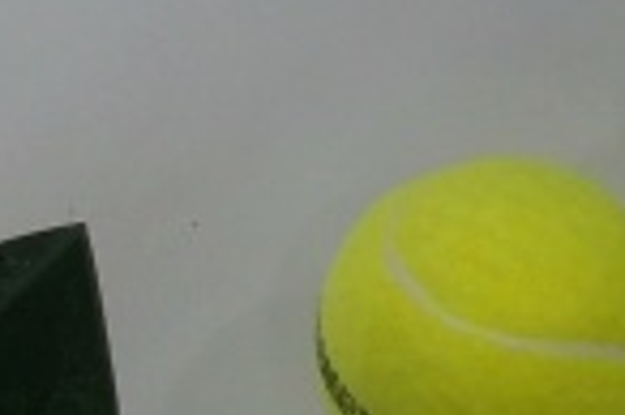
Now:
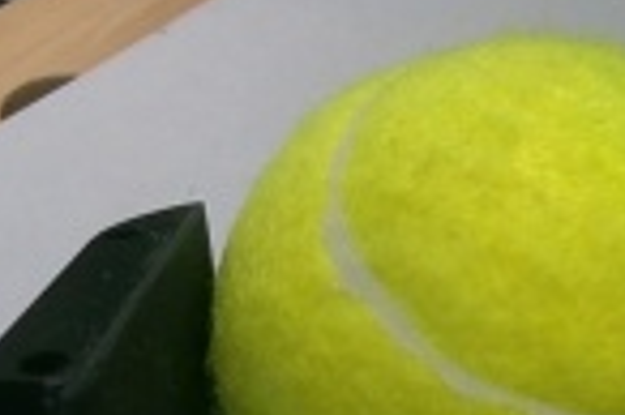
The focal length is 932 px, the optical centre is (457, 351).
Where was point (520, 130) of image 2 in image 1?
moved
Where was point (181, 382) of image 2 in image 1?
on the gripper
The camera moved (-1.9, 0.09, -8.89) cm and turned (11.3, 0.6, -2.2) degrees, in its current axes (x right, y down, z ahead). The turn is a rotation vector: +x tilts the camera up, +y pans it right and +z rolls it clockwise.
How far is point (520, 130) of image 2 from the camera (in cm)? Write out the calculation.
Match in image 1: it moved, so can't triangulate
Depth by eye ≈ 6.8 cm
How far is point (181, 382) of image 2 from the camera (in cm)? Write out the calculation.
Match in image 1: it moves with the camera, so can't triangulate
Depth by eye ≈ 9.1 cm
